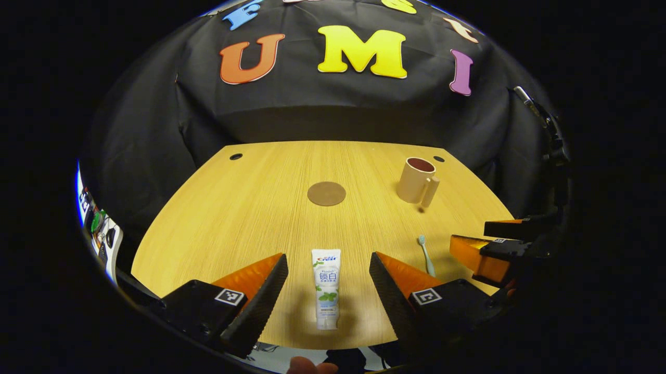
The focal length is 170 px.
Give me the range from the camera to the wooden worktop at (250, 207).

Approximately 340 mm.

Give me the range from the camera to pixel (219, 206).

Approximately 332 mm.

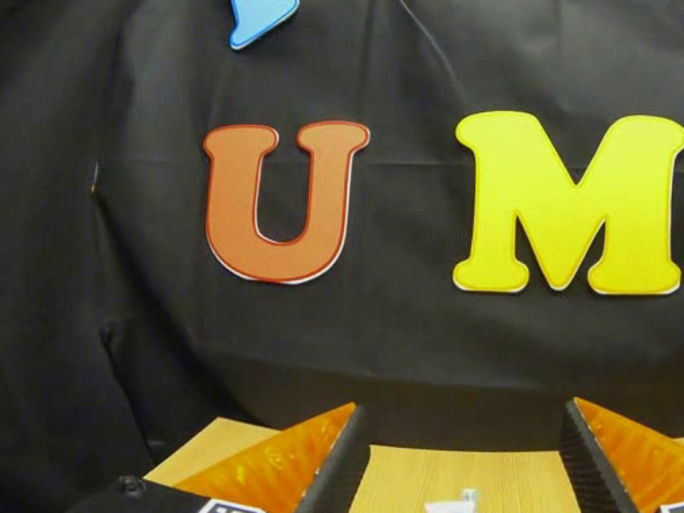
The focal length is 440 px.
Give me the range from the camera to pixel (152, 126).

Approximately 811 mm.

Give me the range from the camera to pixel (133, 52).

Approximately 828 mm.

